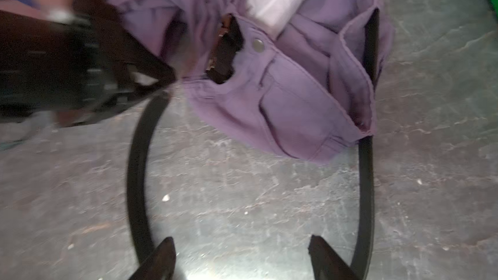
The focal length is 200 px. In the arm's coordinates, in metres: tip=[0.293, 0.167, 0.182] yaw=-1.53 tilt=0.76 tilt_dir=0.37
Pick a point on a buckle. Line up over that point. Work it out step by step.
Buckle: pixel (228, 44)
Spot straight below the gripper: (281, 215)
Gap right in the image ≈ -0.057 m
Gap up in the image ≈ 0.213 m
Image right, in the arm's axes = (cos(yaw), sin(yaw)) = (cos(-1.53), sin(-1.53)) = (0.041, -0.999)
Image up, in the arm's axes = (-sin(yaw), cos(yaw)) = (0.999, 0.041)
Move = gap right × image right + gap up × image up = -0.057 × (0.041, -0.999) + 0.213 × (0.999, 0.041) = (0.210, 0.066) m
New position = tip + move = (0.293, 0.167) + (0.210, 0.066) = (0.503, 0.233) m
Length of the move = √(0.210² + 0.066²) = 0.220 m
Lined up before the move (within 0.02 m)? 0.220 ≥ 0.02, so no
